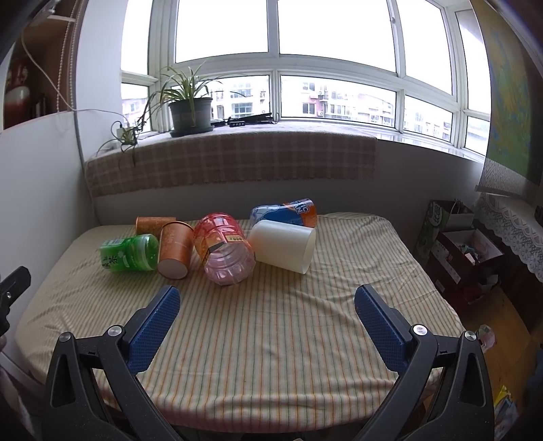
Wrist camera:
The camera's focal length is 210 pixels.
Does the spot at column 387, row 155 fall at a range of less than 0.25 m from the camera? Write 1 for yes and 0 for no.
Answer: 0
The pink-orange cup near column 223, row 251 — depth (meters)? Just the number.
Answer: 0.279
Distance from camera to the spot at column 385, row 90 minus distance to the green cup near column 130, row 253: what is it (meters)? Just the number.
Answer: 0.757
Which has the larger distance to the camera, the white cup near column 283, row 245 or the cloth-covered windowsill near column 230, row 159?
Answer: cloth-covered windowsill
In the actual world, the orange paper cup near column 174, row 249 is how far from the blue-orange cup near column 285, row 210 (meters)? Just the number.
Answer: 0.212
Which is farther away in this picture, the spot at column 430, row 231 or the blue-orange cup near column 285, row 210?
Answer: spot at column 430, row 231
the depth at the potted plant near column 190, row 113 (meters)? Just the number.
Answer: 0.538
